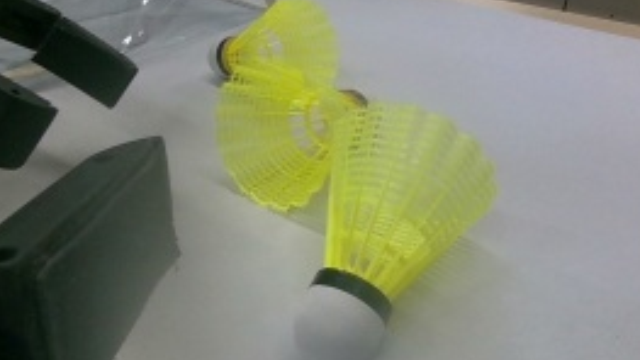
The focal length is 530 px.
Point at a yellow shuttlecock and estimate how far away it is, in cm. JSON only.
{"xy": [410, 169], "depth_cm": 17.5}
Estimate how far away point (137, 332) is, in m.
0.169
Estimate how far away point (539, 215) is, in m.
0.222
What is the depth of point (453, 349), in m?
0.166
